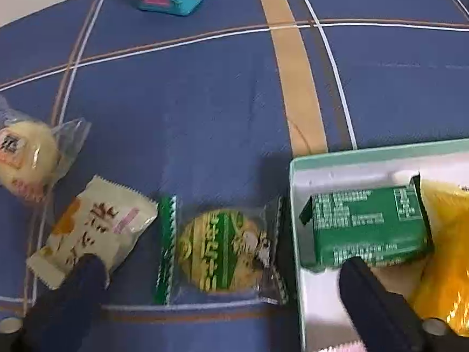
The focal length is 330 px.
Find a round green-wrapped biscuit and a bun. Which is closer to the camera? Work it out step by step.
Round green-wrapped biscuit: at (222, 252), depth: about 18.2 cm
Bun: at (28, 155), depth: about 21.6 cm
Comparison: 18.2 < 21.6
Closer to the camera: round green-wrapped biscuit
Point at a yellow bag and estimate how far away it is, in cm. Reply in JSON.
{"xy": [461, 260], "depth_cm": 13.2}
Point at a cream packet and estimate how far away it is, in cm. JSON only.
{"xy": [95, 229], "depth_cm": 20.0}
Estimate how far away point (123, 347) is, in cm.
17.9
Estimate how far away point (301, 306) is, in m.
0.155
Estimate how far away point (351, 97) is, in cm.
23.9
